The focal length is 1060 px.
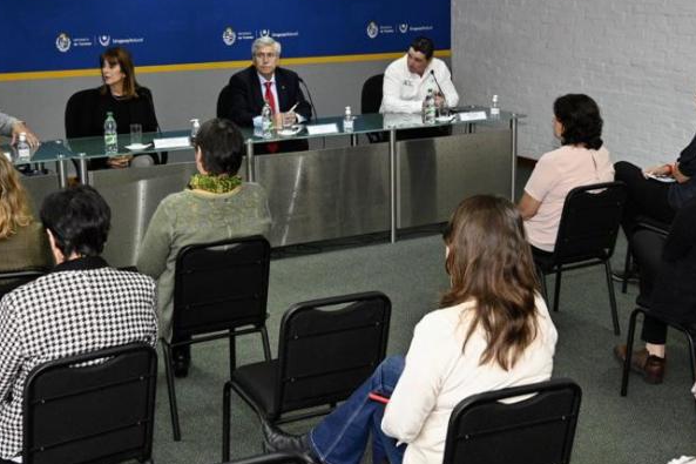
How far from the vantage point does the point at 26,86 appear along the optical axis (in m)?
8.46

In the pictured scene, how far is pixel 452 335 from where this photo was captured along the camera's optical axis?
256cm

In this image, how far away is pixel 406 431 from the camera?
263 centimetres

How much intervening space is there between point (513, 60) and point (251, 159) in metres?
3.85

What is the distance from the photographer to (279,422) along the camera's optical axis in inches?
132

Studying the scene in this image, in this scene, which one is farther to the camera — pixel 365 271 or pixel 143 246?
pixel 365 271

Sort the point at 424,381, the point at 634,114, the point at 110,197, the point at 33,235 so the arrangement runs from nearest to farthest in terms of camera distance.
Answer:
the point at 424,381 → the point at 33,235 → the point at 110,197 → the point at 634,114

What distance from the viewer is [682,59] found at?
24.9 feet

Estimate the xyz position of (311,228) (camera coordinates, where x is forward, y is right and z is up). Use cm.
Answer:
(662, -22, 2)

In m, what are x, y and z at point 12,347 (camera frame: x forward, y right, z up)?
(2.87, -0.88, -0.30)

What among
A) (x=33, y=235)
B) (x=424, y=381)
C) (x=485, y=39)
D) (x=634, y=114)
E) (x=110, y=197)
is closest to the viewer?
(x=424, y=381)

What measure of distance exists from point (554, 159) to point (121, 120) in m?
2.86

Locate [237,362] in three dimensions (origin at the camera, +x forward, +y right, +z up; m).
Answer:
(4.85, -0.50, -0.59)

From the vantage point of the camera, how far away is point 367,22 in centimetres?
965

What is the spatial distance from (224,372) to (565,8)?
5263 millimetres

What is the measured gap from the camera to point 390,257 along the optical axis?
21.3 feet

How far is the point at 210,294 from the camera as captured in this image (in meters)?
3.87

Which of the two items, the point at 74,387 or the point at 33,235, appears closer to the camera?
the point at 74,387

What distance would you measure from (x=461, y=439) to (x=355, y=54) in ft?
24.6

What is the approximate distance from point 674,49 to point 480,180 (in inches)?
73.8

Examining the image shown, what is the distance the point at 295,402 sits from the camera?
330cm

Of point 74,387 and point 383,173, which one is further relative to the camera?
point 383,173

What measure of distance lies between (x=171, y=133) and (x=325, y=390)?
340 cm
